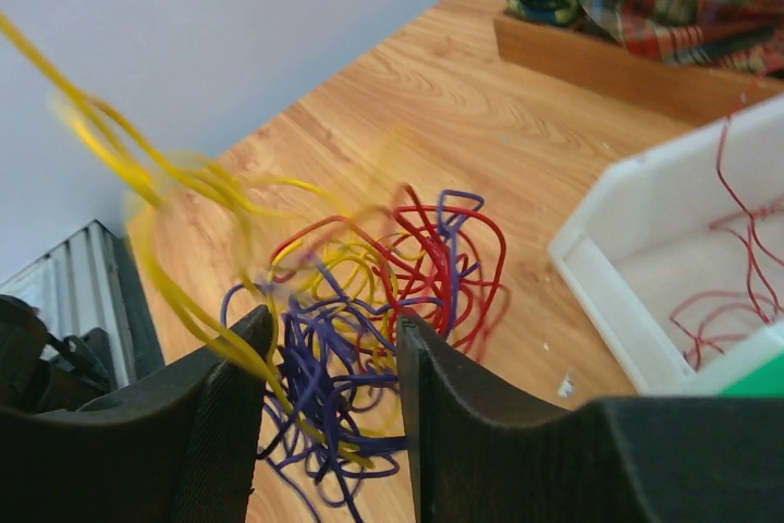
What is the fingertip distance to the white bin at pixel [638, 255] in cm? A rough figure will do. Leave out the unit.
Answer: 24
